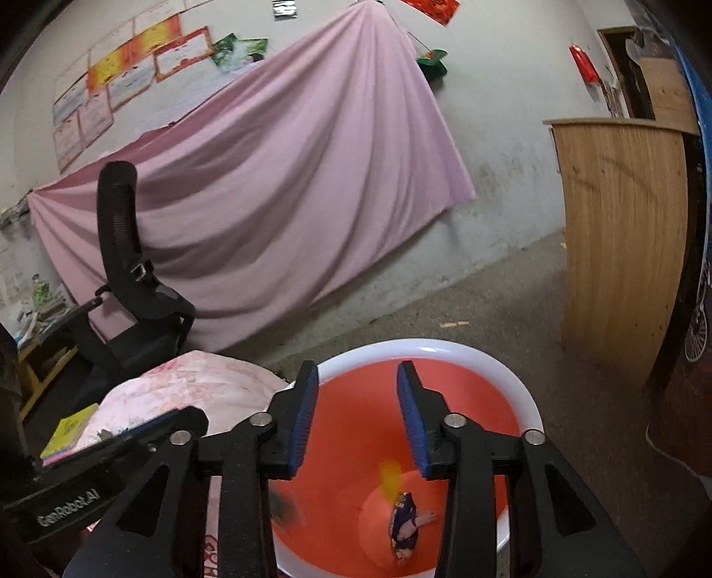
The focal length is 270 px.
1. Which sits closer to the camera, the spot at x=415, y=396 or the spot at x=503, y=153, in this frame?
The spot at x=415, y=396
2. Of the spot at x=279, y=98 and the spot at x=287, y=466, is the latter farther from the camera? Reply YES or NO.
NO
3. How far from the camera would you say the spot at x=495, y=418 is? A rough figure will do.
217 mm
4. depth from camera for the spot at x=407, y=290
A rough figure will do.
1283 mm
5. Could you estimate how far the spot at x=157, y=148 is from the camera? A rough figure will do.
726 mm
